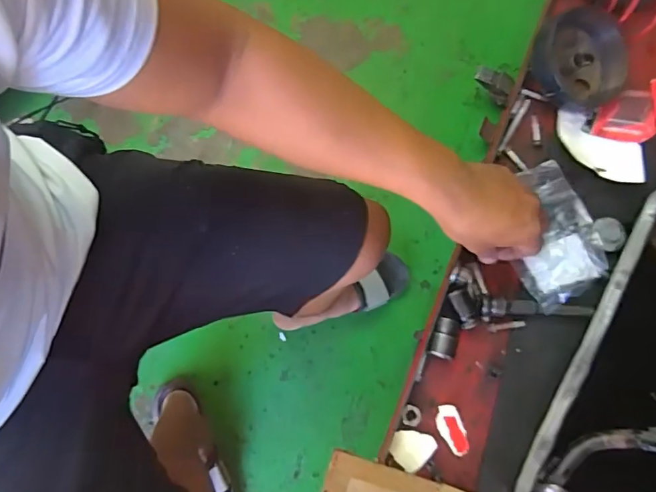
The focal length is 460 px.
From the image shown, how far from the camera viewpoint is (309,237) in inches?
18.19

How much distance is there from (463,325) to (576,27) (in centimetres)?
37.6

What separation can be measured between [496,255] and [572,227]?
0.107 metres

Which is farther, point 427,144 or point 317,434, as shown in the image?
point 317,434

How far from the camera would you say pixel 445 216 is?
1.393 feet

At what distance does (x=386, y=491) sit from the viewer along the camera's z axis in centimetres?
45.3

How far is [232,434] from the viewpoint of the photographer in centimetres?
93.3

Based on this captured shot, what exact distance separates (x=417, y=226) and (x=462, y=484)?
2.036 feet

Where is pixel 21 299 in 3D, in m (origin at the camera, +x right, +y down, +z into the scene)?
(-0.220, 0.038, 0.325)

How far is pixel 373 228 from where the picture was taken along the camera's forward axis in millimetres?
519

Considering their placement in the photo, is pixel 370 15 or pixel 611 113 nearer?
pixel 611 113

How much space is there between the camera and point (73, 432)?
0.414 meters

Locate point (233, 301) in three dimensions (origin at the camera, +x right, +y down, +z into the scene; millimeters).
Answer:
(-102, 59, 497)

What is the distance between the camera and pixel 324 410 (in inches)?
37.64

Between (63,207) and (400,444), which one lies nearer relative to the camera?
(63,207)

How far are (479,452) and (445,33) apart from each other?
1035 mm

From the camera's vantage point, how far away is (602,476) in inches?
33.59

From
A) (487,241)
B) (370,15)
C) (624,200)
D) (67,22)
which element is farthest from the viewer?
(370,15)

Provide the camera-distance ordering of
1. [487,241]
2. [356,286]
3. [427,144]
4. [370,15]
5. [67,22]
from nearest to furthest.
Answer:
[67,22] → [427,144] → [487,241] → [356,286] → [370,15]

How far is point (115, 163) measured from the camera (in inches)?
18.73

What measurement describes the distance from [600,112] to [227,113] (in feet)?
1.498

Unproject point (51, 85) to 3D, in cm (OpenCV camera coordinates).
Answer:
(-14.8, -8.6, 23.4)

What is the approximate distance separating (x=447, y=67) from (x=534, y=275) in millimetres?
803
